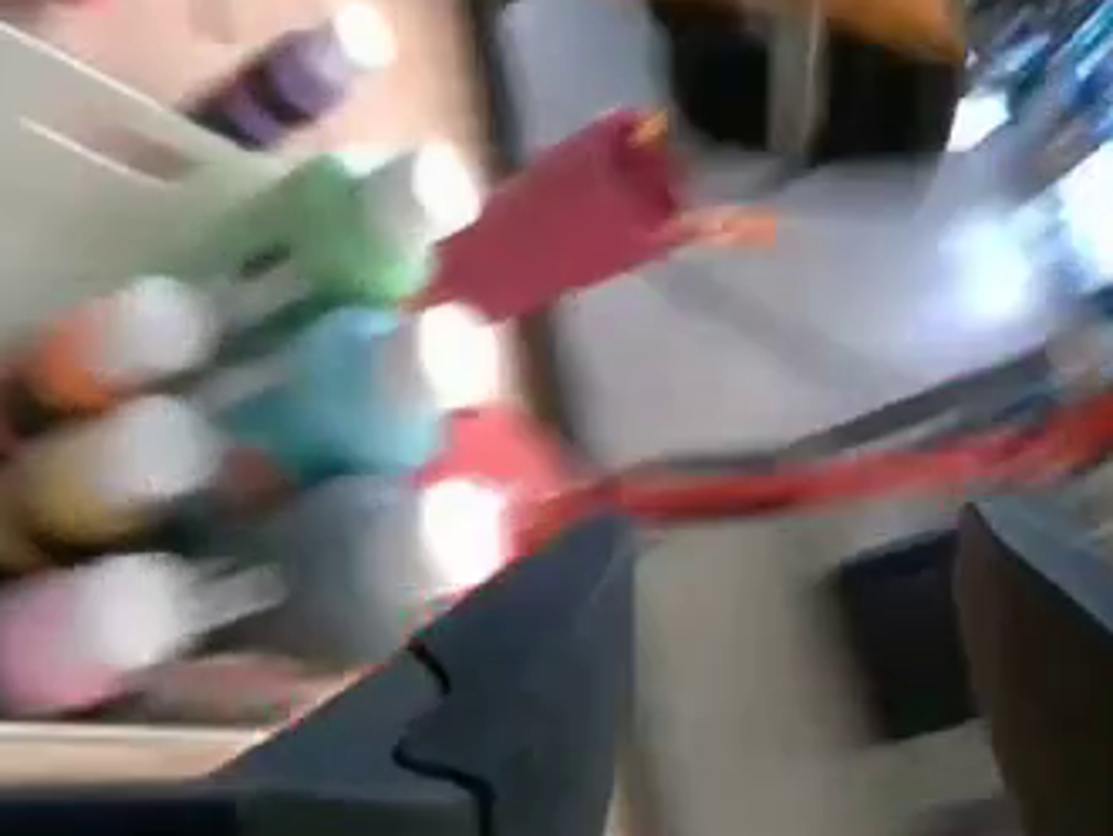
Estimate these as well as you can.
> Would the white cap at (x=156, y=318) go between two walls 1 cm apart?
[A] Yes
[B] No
[B] No
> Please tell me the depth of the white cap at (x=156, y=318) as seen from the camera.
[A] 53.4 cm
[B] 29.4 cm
[B] 29.4 cm
